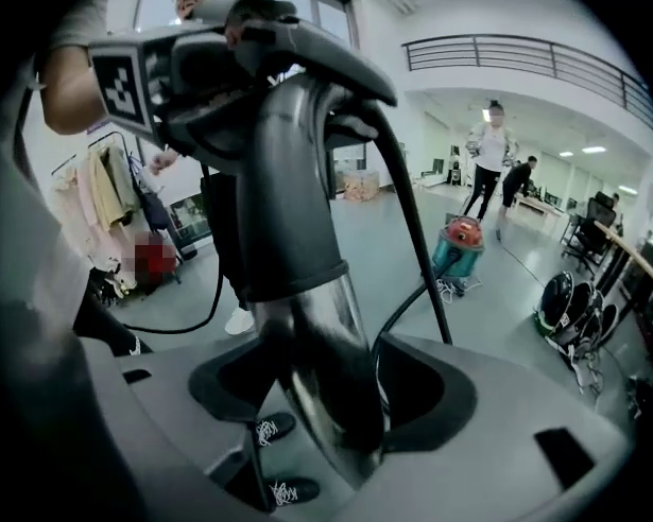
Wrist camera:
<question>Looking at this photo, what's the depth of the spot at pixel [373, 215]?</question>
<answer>220 cm.</answer>
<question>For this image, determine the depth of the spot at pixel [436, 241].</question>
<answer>154 cm.</answer>
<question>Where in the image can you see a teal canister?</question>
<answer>[458, 245]</answer>
